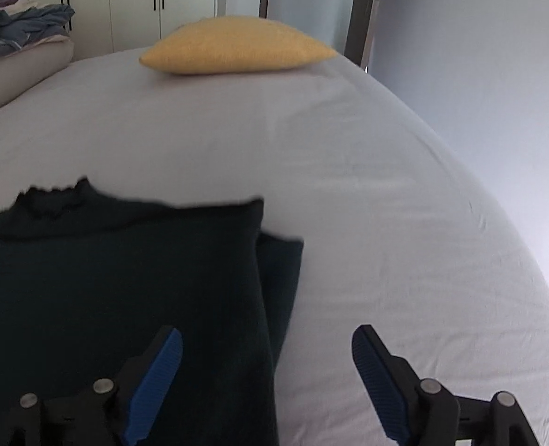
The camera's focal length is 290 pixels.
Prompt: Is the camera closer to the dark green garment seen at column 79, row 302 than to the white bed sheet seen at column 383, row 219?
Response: yes

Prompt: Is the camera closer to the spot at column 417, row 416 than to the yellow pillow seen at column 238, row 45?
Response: yes

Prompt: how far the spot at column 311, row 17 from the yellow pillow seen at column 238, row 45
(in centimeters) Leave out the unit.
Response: 249.0

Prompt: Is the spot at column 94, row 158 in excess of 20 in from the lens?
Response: no

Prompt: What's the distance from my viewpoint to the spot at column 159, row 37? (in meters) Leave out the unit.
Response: 1.611

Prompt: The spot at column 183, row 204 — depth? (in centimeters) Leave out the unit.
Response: 24.4

